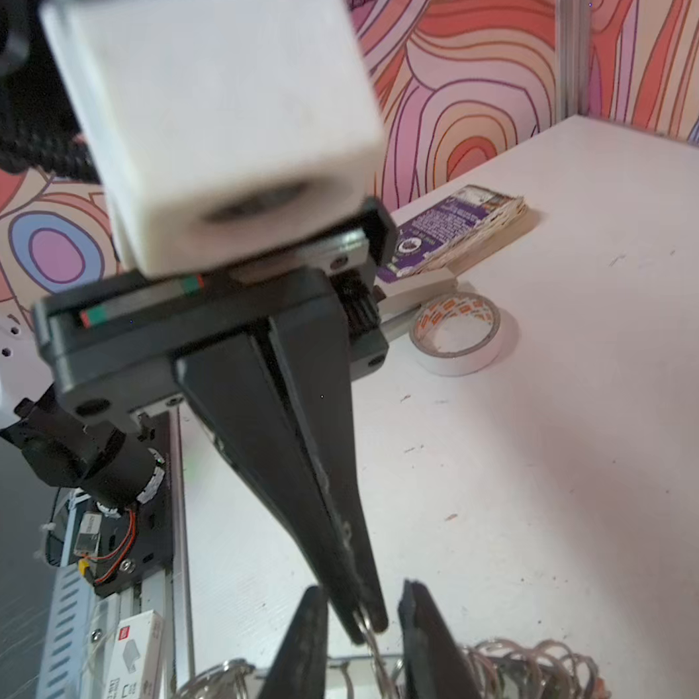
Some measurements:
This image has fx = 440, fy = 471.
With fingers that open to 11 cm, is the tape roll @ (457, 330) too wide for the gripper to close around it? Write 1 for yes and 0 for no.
0
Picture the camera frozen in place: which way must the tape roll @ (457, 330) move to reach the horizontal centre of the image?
left
